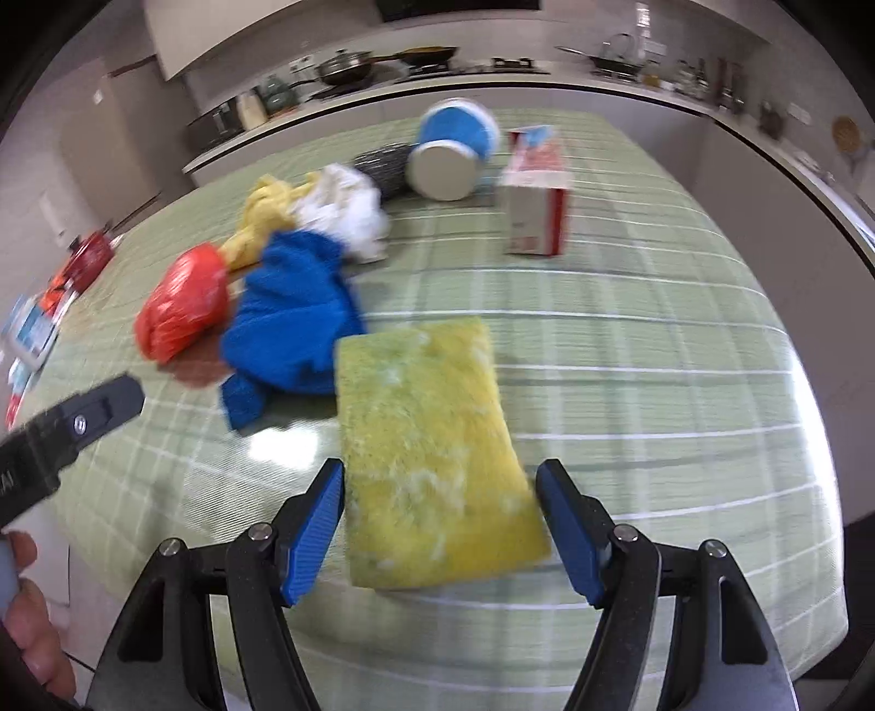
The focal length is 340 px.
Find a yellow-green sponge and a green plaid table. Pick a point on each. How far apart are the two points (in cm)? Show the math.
Yellow-green sponge: pixel (432, 453), depth ≈ 10.9 cm
Green plaid table: pixel (655, 383), depth ≈ 12.9 cm
Difference across the image ≈ 10.1 cm
Depth difference = 12.9 - 10.9 = 2.0 cm
Straight-line distance = √(difference across the image² + depth difference²) = √(10.1² + 2.0²) = 10.3 cm
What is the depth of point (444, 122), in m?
0.199
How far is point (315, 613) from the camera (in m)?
0.100
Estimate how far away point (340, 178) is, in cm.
20.5
